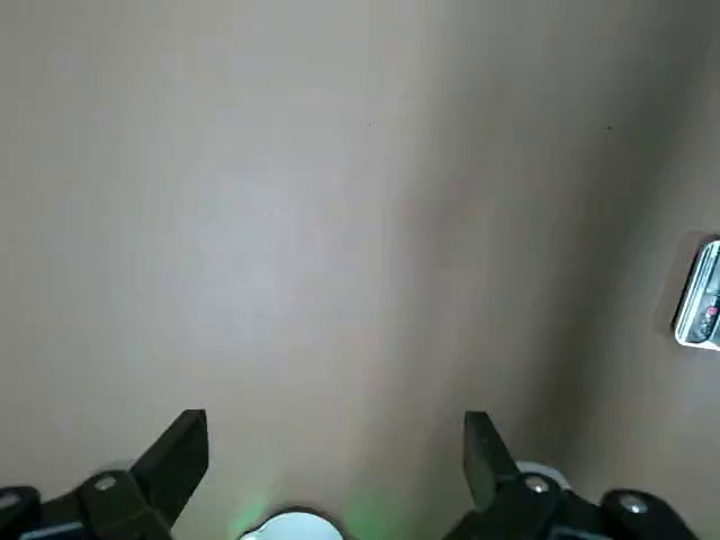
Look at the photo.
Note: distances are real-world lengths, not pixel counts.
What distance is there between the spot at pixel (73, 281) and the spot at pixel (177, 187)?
20.0 cm
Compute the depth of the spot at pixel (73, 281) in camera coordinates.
59.1 cm
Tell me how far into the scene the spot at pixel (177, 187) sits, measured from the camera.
56.0 cm
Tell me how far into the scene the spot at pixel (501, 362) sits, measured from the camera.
62.2 cm
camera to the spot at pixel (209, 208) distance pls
56.7 cm
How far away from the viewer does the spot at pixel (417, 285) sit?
59.3 cm
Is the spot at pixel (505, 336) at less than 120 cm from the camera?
yes
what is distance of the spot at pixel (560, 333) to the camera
61.2 cm
